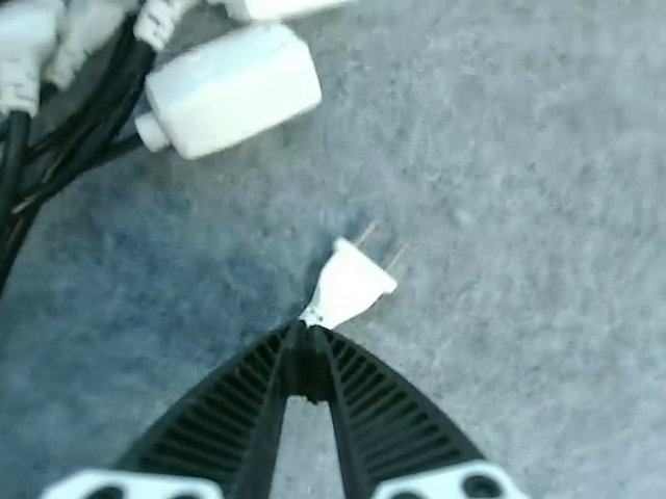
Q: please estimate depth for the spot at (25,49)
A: 12.5 centimeters.
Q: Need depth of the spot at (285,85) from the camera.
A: 14.2 centimeters.
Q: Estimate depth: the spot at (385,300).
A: 15.9 centimeters.
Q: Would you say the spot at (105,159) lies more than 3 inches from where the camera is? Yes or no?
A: Yes.
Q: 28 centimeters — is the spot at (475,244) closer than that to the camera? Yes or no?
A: Yes.
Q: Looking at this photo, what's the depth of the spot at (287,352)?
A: 11.7 centimeters.
